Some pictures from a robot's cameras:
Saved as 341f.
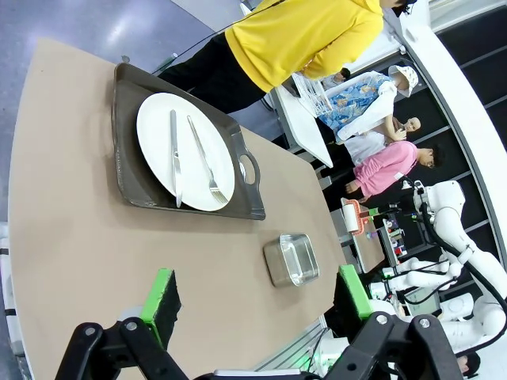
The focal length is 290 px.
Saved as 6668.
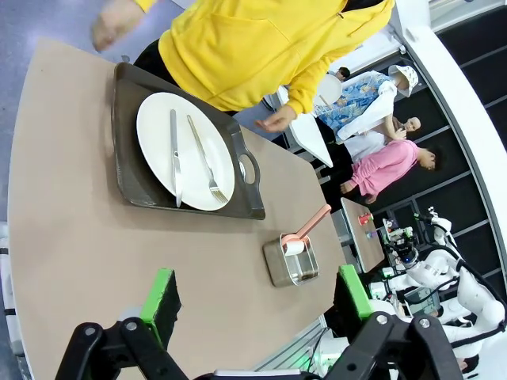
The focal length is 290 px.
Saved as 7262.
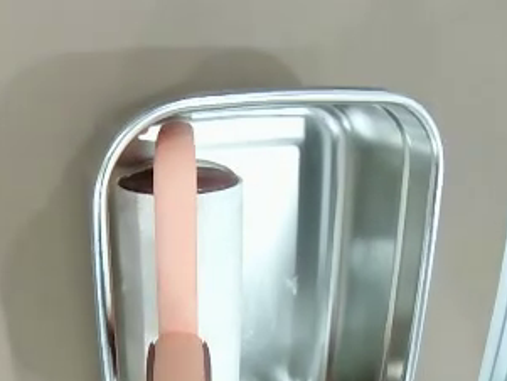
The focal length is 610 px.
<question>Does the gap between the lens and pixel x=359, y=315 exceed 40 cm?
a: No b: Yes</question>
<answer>a</answer>
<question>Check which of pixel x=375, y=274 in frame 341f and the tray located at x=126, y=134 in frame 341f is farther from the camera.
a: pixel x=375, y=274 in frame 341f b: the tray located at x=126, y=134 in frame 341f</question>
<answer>a</answer>
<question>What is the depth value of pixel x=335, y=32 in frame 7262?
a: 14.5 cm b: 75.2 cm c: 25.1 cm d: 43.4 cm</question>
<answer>c</answer>
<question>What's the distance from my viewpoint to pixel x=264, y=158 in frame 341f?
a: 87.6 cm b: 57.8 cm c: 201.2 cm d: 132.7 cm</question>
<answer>a</answer>
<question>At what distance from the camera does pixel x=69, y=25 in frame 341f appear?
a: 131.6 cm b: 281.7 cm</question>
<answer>a</answer>
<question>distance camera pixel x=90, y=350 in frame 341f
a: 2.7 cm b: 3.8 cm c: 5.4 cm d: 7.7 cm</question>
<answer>d</answer>
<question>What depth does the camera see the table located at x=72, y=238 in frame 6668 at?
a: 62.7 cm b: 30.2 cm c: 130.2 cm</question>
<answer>b</answer>
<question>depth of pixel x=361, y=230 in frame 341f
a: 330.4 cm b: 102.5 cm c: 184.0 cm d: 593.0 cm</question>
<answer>b</answer>
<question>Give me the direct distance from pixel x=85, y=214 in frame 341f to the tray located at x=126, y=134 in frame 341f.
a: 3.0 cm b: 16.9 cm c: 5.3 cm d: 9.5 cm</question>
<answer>b</answer>
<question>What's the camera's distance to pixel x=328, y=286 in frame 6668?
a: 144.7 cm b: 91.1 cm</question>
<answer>b</answer>
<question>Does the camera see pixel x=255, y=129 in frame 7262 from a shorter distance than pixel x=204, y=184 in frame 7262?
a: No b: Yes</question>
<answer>a</answer>
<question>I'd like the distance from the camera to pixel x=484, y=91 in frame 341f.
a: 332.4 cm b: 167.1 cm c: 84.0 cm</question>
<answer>a</answer>
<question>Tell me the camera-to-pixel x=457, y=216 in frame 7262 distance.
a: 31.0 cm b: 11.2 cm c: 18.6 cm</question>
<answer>a</answer>
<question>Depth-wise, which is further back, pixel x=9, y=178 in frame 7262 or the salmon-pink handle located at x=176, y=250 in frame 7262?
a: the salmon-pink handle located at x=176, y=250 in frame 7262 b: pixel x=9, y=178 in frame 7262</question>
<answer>b</answer>
